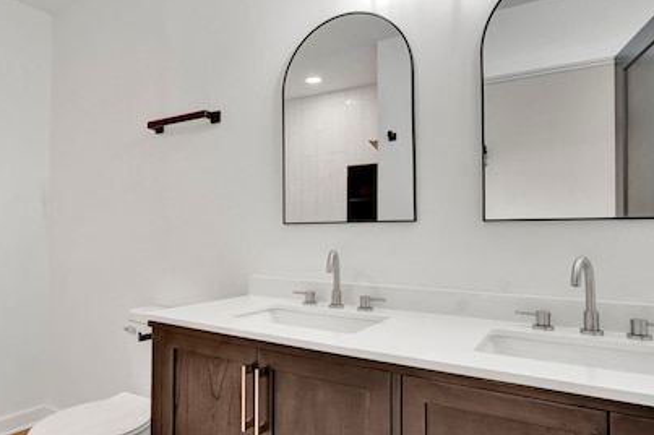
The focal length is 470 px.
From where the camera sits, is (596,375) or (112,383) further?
(112,383)

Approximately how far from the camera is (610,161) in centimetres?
144

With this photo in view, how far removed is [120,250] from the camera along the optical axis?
242cm

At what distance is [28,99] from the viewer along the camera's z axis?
269 centimetres

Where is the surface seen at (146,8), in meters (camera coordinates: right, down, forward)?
(-0.94, -1.07, 2.38)

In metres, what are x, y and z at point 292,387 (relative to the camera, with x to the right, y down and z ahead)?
(-0.09, 0.45, 1.22)

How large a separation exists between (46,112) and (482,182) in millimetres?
2619

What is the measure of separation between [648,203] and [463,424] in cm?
83

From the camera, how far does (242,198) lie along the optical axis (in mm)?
2045

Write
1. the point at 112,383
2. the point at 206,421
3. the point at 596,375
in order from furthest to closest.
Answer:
the point at 112,383
the point at 206,421
the point at 596,375

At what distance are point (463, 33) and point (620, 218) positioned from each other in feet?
2.41

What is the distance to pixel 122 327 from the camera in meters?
2.42

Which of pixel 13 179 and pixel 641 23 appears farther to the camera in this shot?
pixel 13 179

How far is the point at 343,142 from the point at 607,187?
0.84 meters

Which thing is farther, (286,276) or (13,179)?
(13,179)

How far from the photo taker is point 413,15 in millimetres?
1722

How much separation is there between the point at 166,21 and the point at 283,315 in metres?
1.59

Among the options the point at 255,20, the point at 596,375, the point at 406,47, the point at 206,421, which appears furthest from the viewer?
the point at 255,20

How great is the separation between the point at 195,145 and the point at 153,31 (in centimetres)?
68

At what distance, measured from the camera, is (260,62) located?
202 cm

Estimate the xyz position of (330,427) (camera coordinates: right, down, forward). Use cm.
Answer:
(0, 52, 116)

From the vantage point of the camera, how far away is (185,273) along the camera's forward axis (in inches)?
86.2

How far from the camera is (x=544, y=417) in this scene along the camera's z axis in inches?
37.2
